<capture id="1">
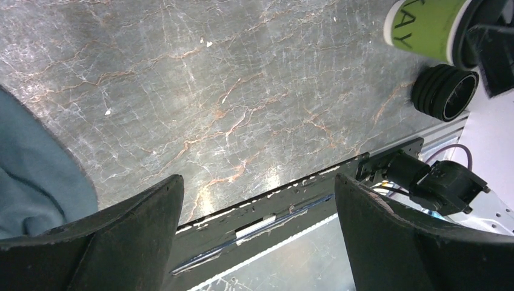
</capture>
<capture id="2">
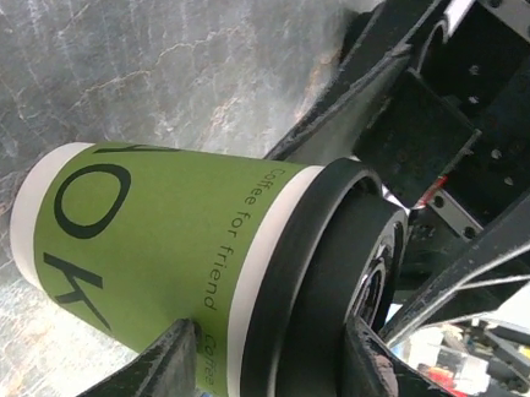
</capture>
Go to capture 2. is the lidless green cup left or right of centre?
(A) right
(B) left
B
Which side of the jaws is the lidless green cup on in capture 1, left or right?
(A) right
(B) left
A
